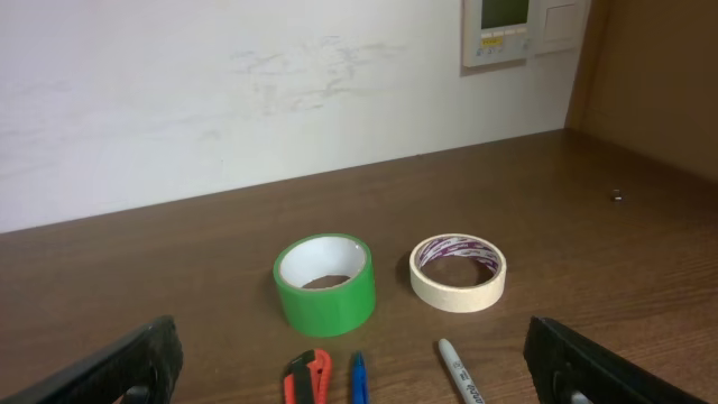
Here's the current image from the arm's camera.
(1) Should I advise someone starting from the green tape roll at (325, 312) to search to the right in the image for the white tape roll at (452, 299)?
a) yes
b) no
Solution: a)
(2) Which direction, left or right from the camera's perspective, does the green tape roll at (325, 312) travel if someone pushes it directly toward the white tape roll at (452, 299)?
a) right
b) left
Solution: a)
